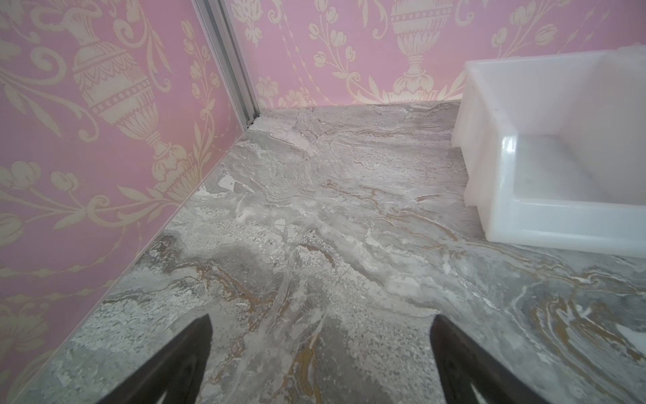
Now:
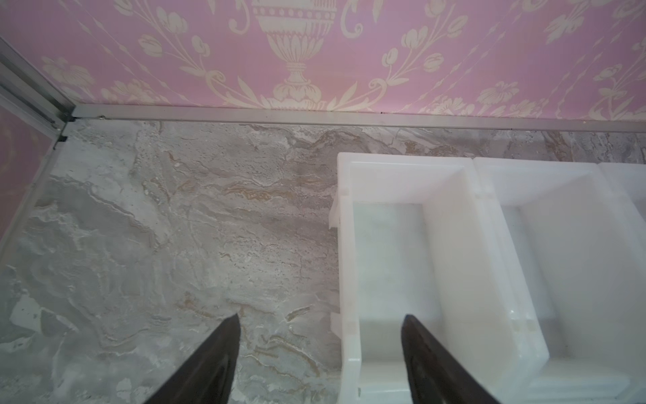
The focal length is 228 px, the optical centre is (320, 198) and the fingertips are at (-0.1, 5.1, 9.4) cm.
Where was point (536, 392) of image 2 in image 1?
out of view
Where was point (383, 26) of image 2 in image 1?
[492, 9]
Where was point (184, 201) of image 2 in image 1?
[327, 138]
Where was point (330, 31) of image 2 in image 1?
[446, 23]
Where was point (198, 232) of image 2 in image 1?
[337, 151]
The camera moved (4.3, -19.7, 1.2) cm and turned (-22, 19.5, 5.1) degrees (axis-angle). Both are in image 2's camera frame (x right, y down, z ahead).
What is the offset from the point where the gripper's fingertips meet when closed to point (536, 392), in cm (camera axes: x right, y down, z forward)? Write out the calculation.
Same point in image 1: out of view, so can't triangulate
Depth ≈ 14.8 cm
Right of the camera ≈ 14.1 cm
Down from the camera ≈ 11.9 cm
Offset = (right, down, depth) - fingertips = (14.1, 11.9, 14.8) - (-0.1, 5.1, 9.4) = (14.2, 6.8, 5.4) cm
Would the fingertips close on that exact spot? no
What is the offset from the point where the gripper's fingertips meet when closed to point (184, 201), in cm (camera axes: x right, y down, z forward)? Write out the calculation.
Same point in image 1: (327, 138)
Lens distortion: small
Corrected for the turn = (327, 138) rotated by (22, -19.5, -5.1) degrees = (227, 23)
Parallax in y = 23 - 201 = -178 px
Pixels from centre = 23 - 198 = -175 px
Depth = (focal length × move down - pixels from centre × move ahead) / parallax = (228 × (-19.7) - (-175) × 1.2) / (-178) = (-4491.6 - (-210)) / (-178) = -4281.6 / (-178) = 24.1 cm
Right of the camera = (x - centre x) × depth / focal length = (184 - 320) × 24.1 / 228 = -14.4 cm
Down from the camera = (y - centre y) × depth / focal length = (201 - 198) × 24.1 / 228 = 0.3 cm
Offset = (right, down, depth) - fingertips = (-14.4, 0.3, 24.1) - (-0.1, 5.1, 9.4) = (-14.3, -4.8, 14.7) cm
Would the fingertips close on that exact spot? no
